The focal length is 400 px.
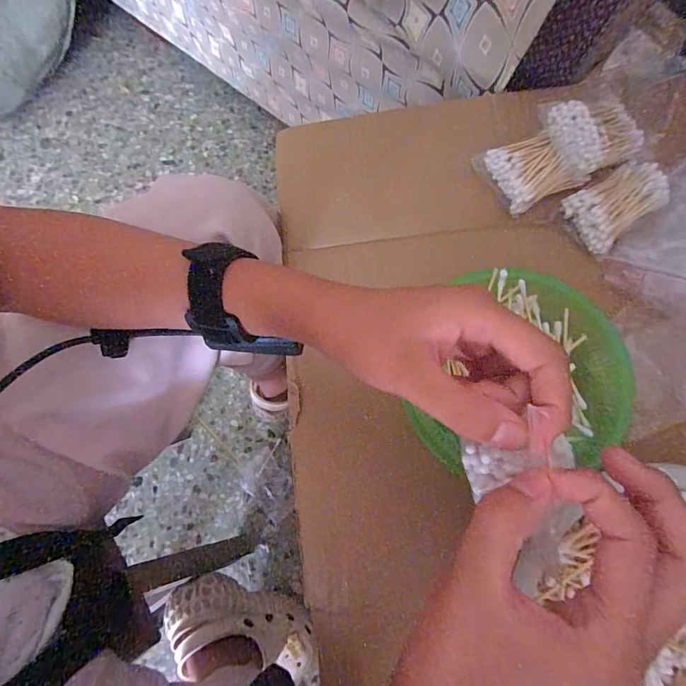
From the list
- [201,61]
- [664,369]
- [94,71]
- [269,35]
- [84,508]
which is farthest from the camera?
[94,71]

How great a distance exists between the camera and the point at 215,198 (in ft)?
1.010

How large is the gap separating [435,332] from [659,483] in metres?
0.103

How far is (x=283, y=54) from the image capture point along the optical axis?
27.66 inches

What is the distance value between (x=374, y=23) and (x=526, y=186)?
0.343 metres

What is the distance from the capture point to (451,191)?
39.8 centimetres

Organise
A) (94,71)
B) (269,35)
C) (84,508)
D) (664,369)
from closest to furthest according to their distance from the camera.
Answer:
(664,369)
(84,508)
(269,35)
(94,71)

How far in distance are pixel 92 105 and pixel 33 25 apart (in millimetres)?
173

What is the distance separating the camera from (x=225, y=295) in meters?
0.224

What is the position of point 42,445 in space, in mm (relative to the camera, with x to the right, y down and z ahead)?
(-242, 82, 319)

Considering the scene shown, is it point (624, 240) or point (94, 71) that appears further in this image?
point (94, 71)

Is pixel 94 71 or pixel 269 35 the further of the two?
pixel 94 71

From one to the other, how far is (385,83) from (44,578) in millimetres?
710

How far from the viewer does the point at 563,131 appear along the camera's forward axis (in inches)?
13.42

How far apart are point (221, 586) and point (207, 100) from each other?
1.060 m

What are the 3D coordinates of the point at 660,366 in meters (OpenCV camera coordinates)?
(0.254, 0.019, 0.317)

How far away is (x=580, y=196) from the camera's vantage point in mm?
346

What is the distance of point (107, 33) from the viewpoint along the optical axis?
1.066 m

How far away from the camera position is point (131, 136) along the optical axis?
0.974m

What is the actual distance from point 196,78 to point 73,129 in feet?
1.087

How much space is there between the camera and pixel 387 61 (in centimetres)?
55.6

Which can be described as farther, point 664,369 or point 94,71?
point 94,71

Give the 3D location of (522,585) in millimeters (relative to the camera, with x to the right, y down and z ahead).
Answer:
(67, 90, 148)
